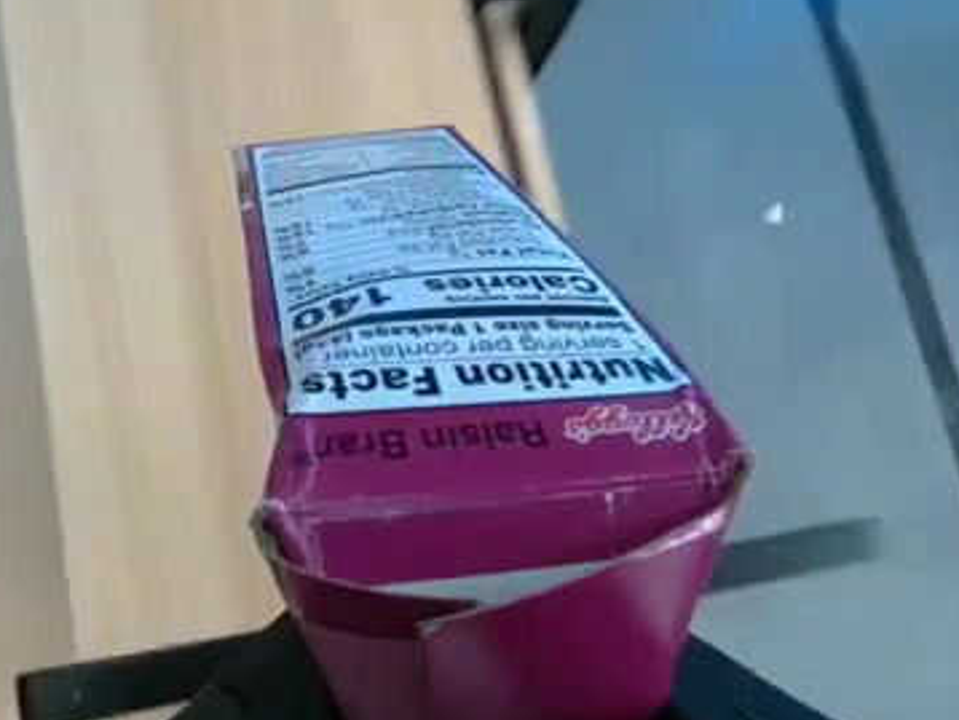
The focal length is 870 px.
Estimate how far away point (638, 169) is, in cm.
155.5
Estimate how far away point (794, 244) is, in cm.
161.4
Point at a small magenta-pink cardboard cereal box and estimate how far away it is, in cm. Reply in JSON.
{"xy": [510, 464], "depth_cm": 6.3}
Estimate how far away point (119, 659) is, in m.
0.288
